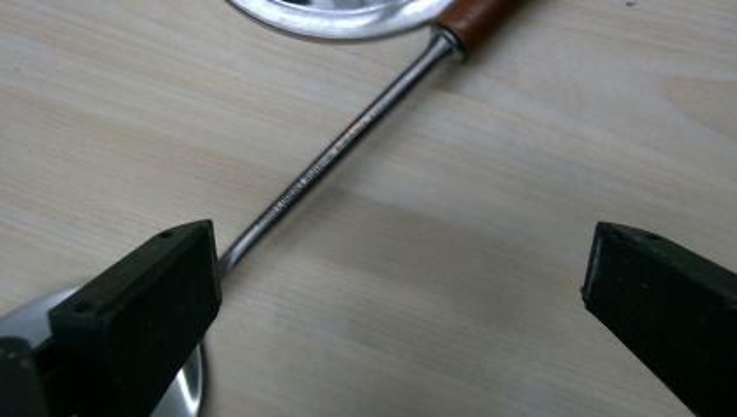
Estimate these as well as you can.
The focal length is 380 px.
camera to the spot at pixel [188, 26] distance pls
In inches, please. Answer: 5.7 in
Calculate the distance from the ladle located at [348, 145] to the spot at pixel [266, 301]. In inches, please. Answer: 2.5 in
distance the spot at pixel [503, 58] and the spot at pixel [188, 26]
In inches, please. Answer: 4.6 in
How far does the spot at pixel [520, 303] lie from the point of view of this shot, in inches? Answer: 5.0 in
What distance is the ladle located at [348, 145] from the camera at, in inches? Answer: 4.8 in
